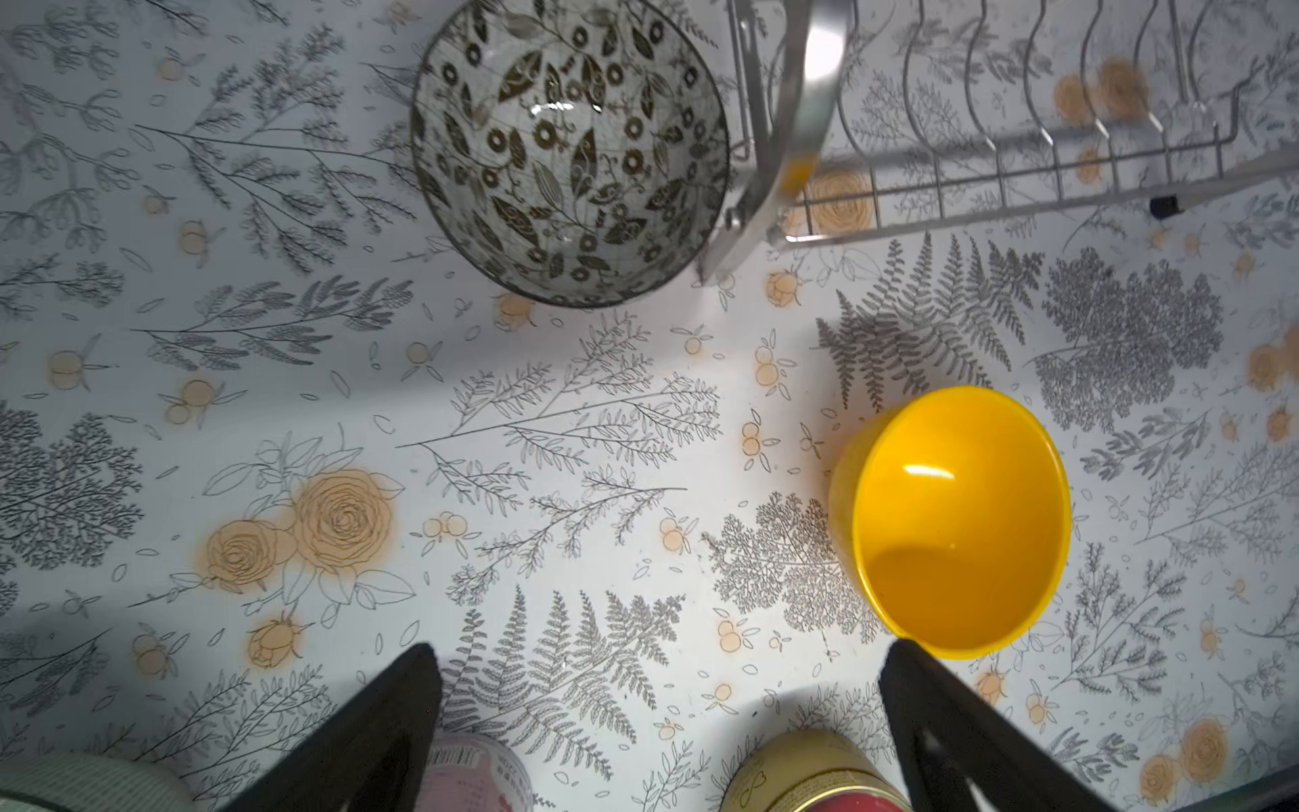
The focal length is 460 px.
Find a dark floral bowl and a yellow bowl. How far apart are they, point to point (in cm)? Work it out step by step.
Dark floral bowl: pixel (569, 147), depth ≈ 21.7 cm
Yellow bowl: pixel (956, 520), depth ≈ 24.9 cm
Offset in the image plane ≈ 26.9 cm
Depth offset = 24.9 − 21.7 = 3.2 cm
Straight-line distance = √(offset in the image plane² + depth offset²) = √(26.9² + 3.2²) = 27.1 cm
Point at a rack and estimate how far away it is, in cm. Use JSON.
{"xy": [809, 105], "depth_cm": 11.9}
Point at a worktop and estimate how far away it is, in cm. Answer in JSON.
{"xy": [562, 435], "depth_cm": 22.6}
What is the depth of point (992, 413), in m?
0.215
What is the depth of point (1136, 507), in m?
0.293
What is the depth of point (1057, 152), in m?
0.283
